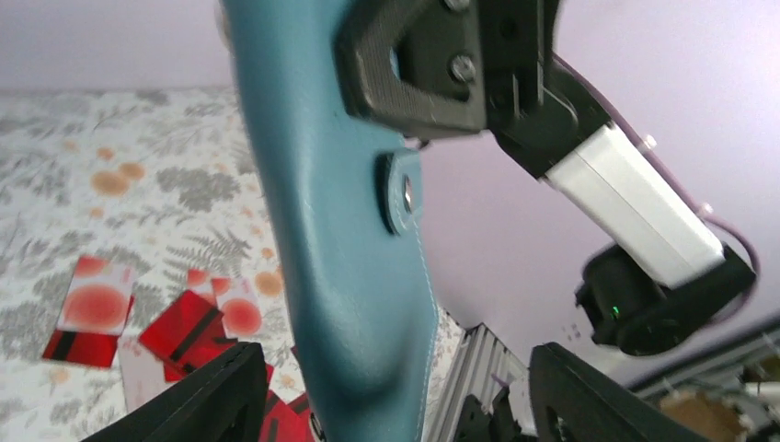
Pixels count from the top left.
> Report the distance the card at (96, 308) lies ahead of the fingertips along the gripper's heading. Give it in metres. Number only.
0.250
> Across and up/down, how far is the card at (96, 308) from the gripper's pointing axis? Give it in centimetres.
left: 30.7 and down: 17.9
